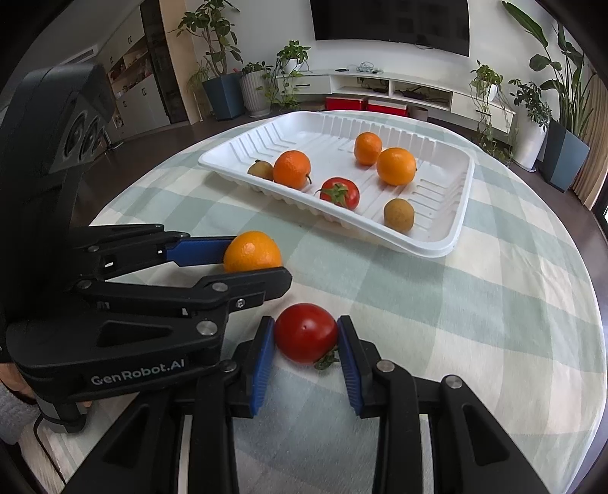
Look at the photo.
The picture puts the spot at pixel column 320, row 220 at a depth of 186 millimetres.
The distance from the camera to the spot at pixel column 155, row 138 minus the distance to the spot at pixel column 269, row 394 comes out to 2327 millimetres.
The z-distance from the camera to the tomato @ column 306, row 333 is 104 millimetres.
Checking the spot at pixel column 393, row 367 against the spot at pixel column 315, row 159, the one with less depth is the spot at pixel column 393, row 367.
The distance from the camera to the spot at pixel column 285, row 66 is 1520 millimetres.
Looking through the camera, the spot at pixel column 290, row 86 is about 1616 millimetres away.
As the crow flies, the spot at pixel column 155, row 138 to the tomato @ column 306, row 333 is 3623 millimetres.
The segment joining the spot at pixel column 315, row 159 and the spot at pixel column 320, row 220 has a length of 116 millimetres.
